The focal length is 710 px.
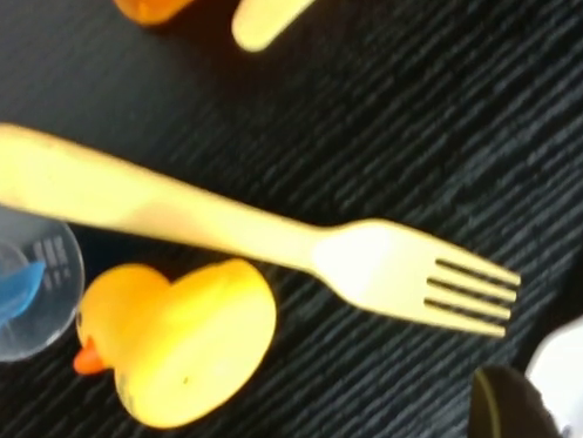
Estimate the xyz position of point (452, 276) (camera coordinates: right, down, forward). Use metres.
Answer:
(0.050, 0.018, 0.219)

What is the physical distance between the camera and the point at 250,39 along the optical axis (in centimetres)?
21.4

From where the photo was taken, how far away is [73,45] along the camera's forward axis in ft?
0.71

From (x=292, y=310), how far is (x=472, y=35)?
0.10 meters

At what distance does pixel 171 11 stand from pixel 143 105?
0.094 feet

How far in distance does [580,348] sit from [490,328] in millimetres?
28

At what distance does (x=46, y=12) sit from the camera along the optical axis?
215 mm

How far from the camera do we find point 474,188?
219 millimetres

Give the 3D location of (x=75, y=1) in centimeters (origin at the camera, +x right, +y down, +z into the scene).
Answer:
(-6.4, -6.4, 21.4)

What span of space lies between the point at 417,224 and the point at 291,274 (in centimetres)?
4.2

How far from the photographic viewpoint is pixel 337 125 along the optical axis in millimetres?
216

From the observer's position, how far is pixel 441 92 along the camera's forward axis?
0.22m

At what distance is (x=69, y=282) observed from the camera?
217mm

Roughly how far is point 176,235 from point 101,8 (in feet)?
0.23

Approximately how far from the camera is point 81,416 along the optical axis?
222 mm

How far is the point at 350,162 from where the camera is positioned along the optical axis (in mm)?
216

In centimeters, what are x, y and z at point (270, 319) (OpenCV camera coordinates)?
(-0.6, 2.9, 19.9)

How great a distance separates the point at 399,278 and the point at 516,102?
6.4cm
